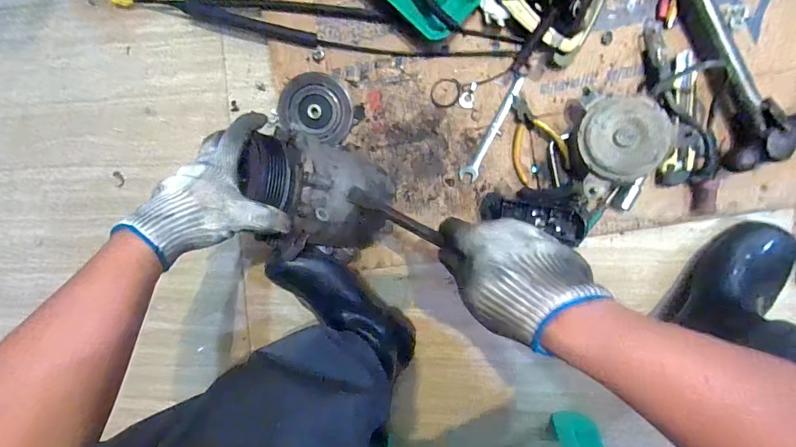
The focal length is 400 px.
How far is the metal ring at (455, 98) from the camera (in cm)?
53.8
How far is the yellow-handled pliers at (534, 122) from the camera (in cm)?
51.9
